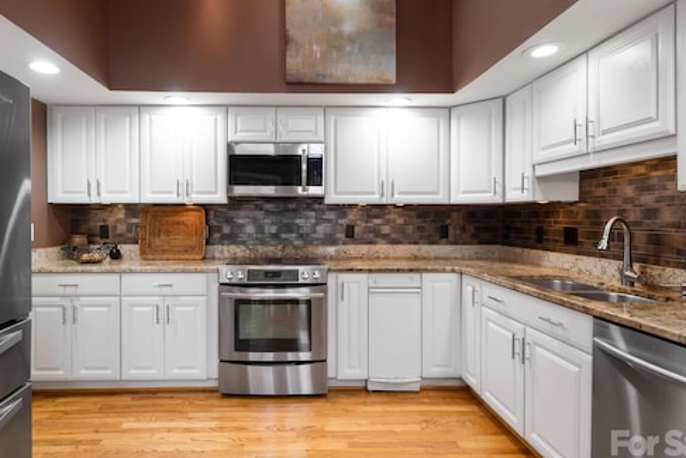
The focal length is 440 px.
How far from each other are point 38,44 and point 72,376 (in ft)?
7.41

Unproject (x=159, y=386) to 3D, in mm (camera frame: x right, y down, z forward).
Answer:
(-1360, 1165, 3219)

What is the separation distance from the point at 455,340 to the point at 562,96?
1801 millimetres

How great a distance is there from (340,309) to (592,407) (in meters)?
1.71

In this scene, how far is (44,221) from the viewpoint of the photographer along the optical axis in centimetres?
325

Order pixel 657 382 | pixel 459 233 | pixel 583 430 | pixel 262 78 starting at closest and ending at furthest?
pixel 657 382 → pixel 583 430 → pixel 262 78 → pixel 459 233

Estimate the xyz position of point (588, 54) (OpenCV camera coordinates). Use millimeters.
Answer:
(1273, -918, 2406)

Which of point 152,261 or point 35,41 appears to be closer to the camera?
point 35,41

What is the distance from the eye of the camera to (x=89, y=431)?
8.56ft

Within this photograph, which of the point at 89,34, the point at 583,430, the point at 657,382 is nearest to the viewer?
the point at 657,382

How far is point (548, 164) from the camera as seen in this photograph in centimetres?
284

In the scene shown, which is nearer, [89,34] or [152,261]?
[89,34]

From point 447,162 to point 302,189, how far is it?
46.9 inches

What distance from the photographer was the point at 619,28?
2154 millimetres

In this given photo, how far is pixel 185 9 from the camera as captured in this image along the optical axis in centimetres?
301

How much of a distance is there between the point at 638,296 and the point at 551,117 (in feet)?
3.62

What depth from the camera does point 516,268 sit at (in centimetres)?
338

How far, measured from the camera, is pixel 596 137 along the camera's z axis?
2355 millimetres

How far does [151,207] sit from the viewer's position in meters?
3.61

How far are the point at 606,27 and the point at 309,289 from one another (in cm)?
227

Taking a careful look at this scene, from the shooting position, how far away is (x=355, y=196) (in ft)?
11.6

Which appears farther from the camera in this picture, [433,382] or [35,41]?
[433,382]

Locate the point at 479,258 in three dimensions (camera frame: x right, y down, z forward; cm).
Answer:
(117, 25, 398)
